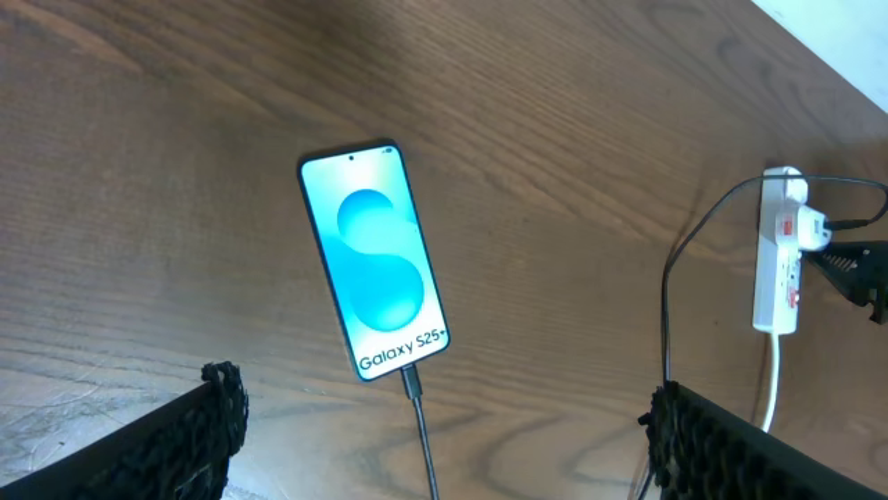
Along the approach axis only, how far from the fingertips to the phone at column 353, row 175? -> 228 mm
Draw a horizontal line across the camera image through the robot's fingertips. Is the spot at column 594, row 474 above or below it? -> below
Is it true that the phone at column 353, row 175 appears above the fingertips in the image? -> yes
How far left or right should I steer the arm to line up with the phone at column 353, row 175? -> left: 64 mm
